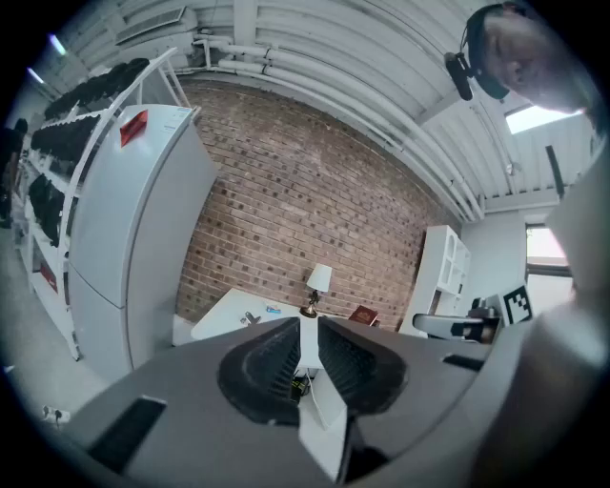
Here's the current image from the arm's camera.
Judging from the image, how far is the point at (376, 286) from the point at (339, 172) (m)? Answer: 1.092 m.
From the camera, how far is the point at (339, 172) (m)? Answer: 1.168 m.
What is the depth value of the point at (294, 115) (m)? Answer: 1.076 m.
